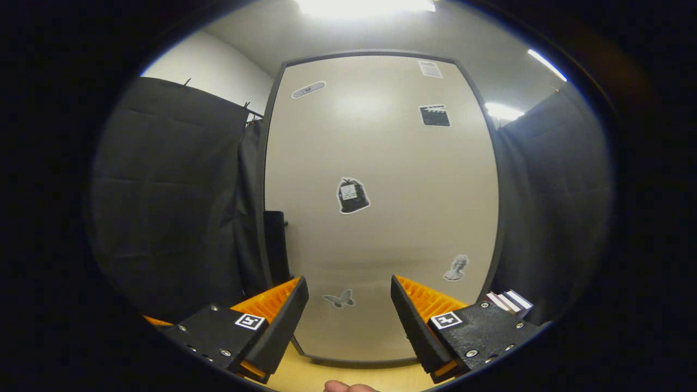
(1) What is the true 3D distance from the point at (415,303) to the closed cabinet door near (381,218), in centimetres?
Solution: ~15.9 centimetres.
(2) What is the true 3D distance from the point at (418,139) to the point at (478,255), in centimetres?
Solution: ~23.3 centimetres.
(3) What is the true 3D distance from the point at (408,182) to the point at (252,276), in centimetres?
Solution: ~107.7 centimetres.
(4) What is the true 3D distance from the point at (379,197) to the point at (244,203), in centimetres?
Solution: ~96.5 centimetres.
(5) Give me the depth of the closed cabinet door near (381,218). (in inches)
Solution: ~9.6 inches.
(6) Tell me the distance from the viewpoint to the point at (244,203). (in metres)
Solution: ~0.927 metres.
